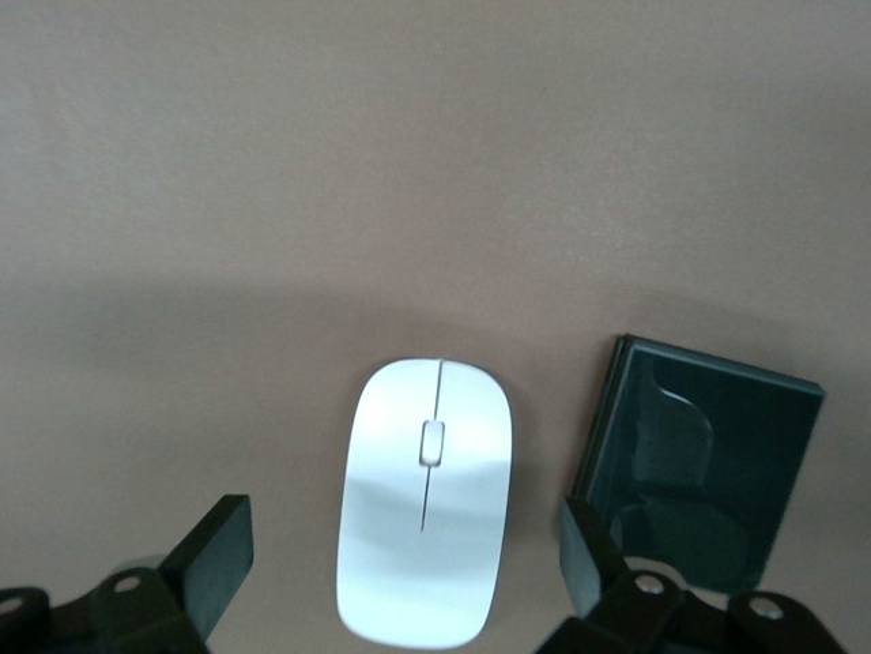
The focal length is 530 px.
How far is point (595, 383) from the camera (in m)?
0.197
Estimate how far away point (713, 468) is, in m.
0.187
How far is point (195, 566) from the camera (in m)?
0.116
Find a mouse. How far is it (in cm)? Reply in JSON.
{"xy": [428, 470], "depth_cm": 17.6}
